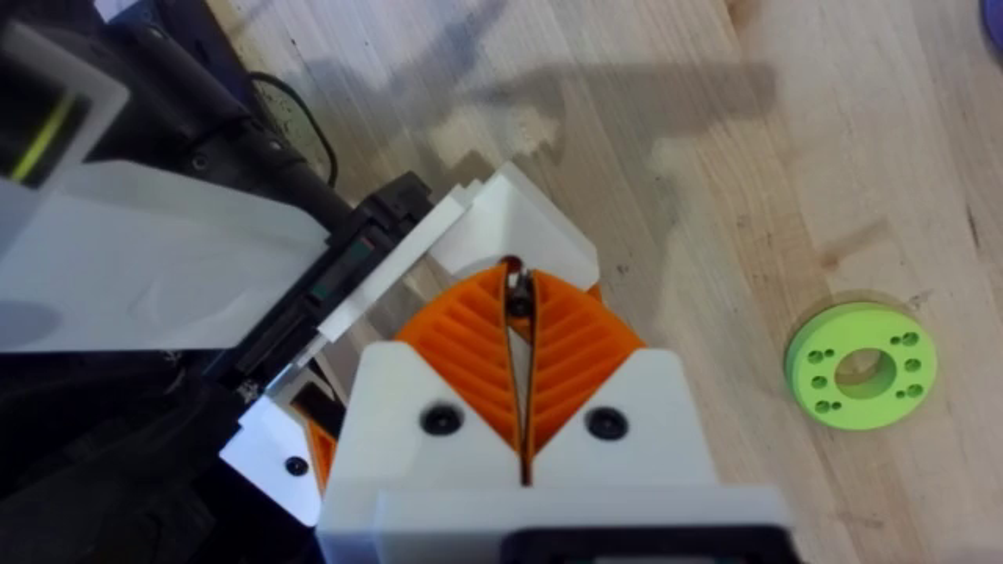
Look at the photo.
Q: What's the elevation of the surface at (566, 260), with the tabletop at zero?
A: 7.3 inches
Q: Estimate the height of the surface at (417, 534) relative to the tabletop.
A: 12.8 inches
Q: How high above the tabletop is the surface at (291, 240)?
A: 8.4 inches
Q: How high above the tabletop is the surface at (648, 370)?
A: 11.4 inches
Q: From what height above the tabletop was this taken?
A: 15.1 inches
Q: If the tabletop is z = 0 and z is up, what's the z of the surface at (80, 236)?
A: 10.6 inches
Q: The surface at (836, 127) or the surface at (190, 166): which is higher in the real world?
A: the surface at (190, 166)
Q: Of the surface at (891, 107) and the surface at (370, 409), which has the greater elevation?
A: the surface at (370, 409)
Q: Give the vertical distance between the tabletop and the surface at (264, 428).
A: 7.3 inches
